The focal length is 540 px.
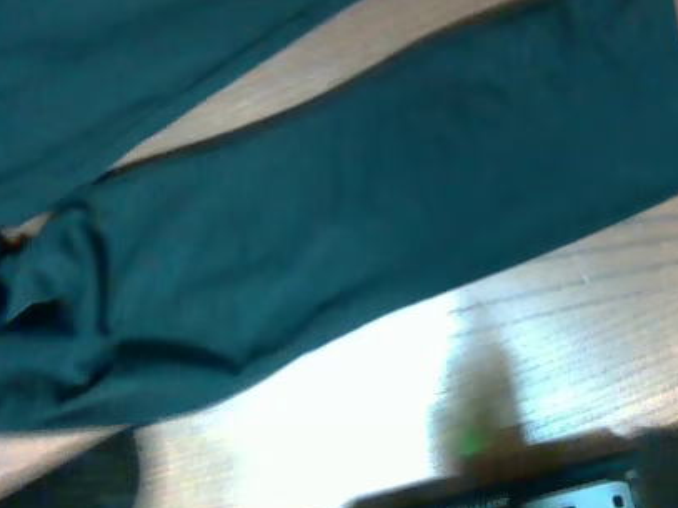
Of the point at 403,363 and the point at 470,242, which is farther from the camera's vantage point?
the point at 403,363

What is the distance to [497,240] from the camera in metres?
0.319

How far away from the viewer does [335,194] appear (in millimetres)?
324

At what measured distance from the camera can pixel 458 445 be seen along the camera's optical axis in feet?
1.200

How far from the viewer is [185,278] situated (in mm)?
351

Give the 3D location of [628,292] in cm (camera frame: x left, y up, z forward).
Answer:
(-18.0, -2.4, 31.9)

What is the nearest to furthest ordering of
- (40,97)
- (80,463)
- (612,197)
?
(80,463)
(612,197)
(40,97)

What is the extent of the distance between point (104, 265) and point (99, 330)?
0.135 ft

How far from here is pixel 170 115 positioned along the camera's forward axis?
321 mm

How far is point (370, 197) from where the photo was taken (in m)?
0.321

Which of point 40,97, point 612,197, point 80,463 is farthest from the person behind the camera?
point 40,97

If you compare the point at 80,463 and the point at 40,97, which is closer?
the point at 80,463

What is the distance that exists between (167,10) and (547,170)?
22.8 cm

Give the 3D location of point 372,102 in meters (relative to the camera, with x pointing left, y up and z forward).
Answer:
(-0.019, 0.085, 0.305)

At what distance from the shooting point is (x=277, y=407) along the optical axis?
0.374 metres

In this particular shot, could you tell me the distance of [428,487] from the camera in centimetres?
37.9

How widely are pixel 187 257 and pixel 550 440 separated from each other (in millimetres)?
270

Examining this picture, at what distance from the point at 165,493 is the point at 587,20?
41.9 centimetres

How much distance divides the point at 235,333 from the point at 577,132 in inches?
9.51

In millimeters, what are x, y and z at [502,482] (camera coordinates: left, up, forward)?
(-116, -163, 370)

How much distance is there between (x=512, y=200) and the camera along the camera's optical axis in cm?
31.1

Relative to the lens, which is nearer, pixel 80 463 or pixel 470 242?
pixel 80 463

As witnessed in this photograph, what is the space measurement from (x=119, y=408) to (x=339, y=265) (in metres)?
0.178
